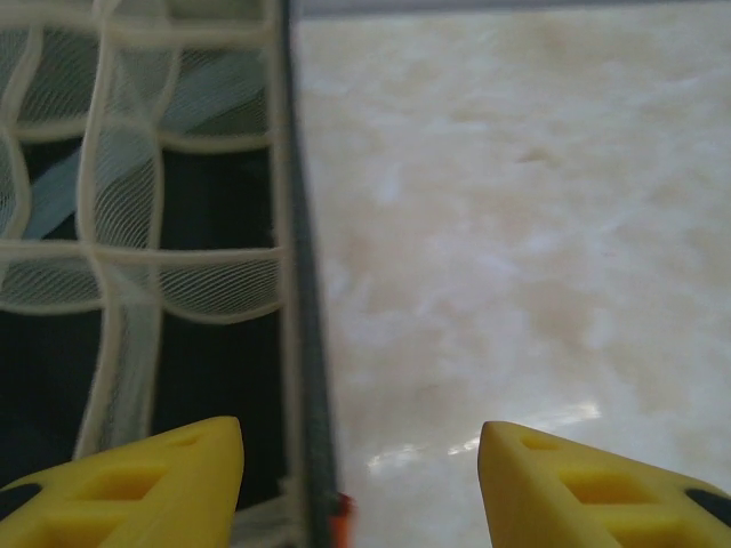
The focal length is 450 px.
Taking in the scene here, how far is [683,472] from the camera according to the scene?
0.729 feet

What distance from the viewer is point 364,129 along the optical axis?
25.4 centimetres

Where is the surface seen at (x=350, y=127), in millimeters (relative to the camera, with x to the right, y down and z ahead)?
(-4, -85, 252)

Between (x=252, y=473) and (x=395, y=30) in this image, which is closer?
(x=252, y=473)

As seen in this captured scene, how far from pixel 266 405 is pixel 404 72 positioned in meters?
0.21

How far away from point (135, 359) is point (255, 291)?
60mm

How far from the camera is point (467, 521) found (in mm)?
199

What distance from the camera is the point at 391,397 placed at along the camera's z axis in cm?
21.0

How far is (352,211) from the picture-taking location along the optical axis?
236mm

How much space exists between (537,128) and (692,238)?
11.5 cm

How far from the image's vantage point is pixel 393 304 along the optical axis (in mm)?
224

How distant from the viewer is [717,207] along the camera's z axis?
0.918 ft

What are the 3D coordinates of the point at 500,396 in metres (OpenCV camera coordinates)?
(0.070, 0.058, 0.219)

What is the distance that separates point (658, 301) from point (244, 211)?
23.2 cm

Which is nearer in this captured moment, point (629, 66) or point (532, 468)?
point (532, 468)

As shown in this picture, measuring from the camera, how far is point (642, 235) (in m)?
0.26

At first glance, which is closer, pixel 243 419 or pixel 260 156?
pixel 243 419

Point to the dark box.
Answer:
(299, 344)
